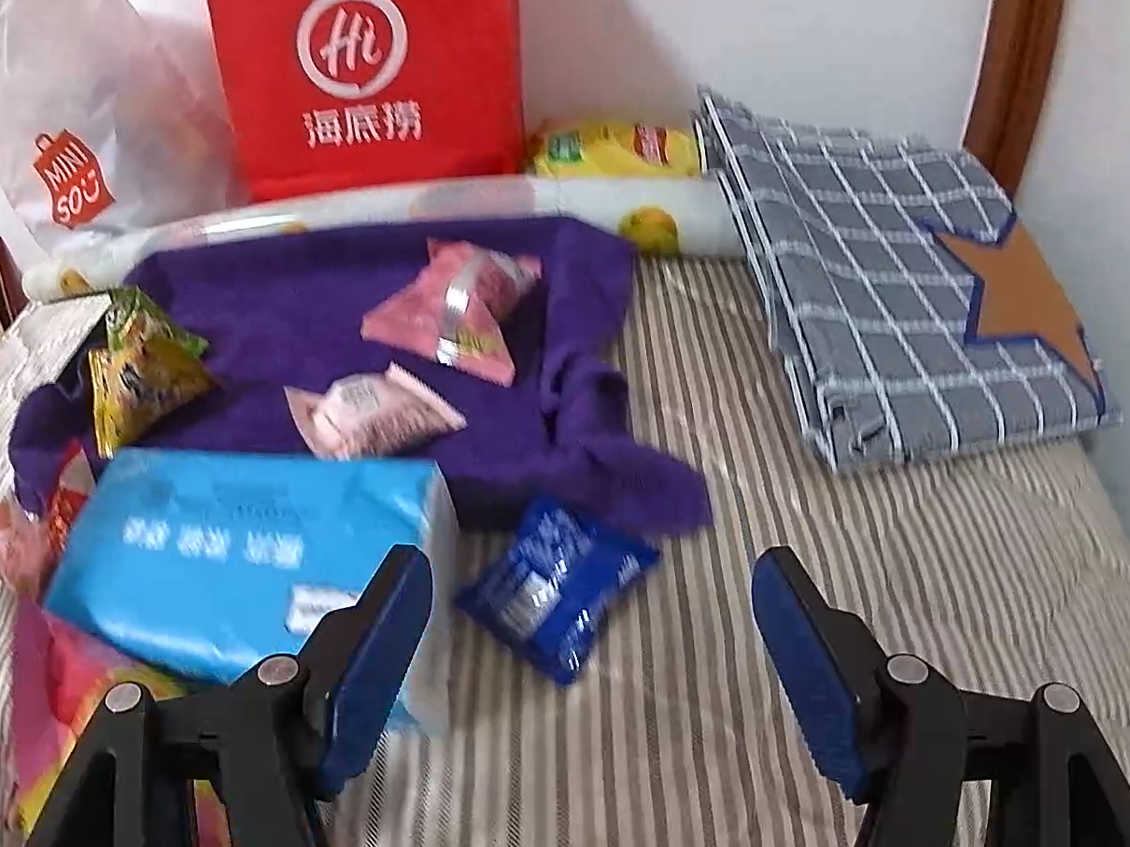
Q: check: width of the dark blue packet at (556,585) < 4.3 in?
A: yep
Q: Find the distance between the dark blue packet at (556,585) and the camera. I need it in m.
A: I'd estimate 0.202 m.
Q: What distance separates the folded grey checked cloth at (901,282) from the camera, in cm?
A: Roughly 32.3 cm.
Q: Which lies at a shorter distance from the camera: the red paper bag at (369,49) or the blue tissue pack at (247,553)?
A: Going with the blue tissue pack.
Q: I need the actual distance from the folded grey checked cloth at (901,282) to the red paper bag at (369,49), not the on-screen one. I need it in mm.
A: It comes to 388 mm.
